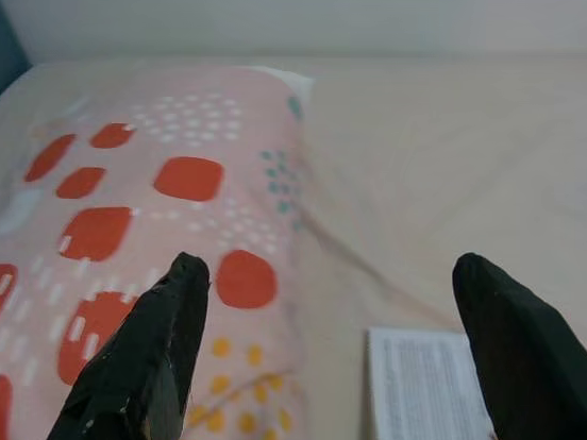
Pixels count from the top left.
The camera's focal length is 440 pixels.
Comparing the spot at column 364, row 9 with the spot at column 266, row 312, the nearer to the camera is the spot at column 266, row 312.
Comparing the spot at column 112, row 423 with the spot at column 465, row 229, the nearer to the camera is the spot at column 112, row 423.
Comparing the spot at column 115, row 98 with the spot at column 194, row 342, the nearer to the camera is the spot at column 194, row 342.
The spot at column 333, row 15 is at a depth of eight hundred ninety-two millimetres.
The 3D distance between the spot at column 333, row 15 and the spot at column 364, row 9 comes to sixty-two millimetres.
